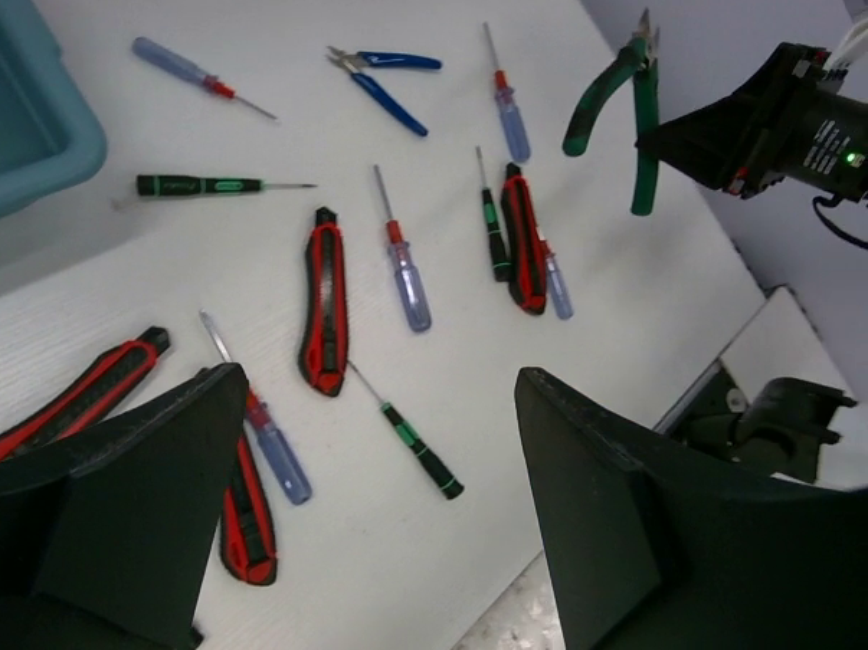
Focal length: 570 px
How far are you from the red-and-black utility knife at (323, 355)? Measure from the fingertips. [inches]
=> 11.9 in
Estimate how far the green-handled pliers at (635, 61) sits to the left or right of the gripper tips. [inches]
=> right: 6.8 in
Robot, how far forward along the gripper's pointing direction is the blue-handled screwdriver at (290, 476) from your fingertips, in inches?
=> 3.5 in
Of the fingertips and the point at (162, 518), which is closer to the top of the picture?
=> the fingertips
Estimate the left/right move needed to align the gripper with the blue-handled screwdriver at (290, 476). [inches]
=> left: 3.1 in
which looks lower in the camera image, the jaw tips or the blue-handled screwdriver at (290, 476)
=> the blue-handled screwdriver at (290, 476)
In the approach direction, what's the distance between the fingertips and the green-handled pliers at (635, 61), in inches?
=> 12.4 in
